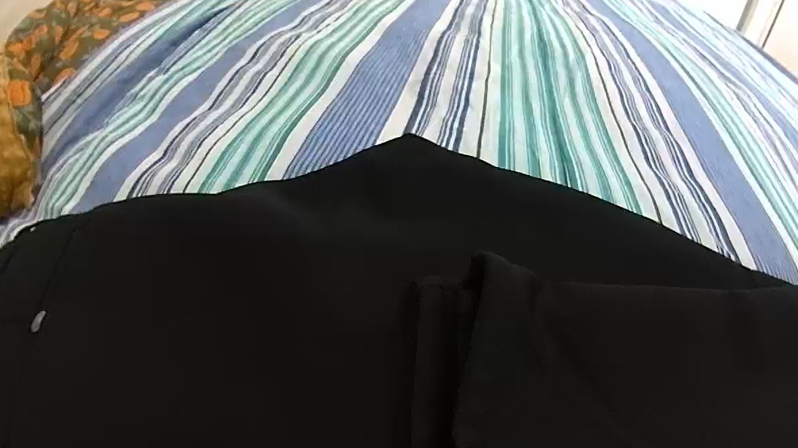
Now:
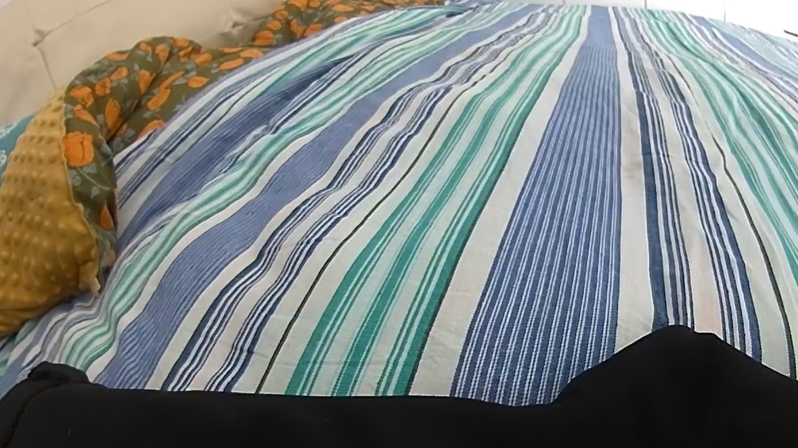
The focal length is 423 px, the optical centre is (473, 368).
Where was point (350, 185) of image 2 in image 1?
[225, 106]
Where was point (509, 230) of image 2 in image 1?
[315, 126]
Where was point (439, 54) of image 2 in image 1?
[301, 3]
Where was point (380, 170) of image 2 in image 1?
[245, 96]
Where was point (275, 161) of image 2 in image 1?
[169, 95]
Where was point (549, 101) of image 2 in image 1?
[371, 42]
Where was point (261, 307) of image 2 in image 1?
[169, 177]
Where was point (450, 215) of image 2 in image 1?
[284, 119]
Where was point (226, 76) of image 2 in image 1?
[125, 28]
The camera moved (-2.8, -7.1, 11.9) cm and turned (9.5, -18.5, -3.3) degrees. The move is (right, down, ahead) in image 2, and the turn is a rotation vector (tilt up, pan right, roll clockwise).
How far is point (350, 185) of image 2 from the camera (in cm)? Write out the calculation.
Same point in image 1: (225, 106)
Lens distortion: too large to triangulate
Estimated depth ≈ 22.0 cm
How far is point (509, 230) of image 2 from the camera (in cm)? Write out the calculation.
Same point in image 1: (315, 126)
Lens distortion: too large to triangulate
Estimated depth ≈ 17.3 cm
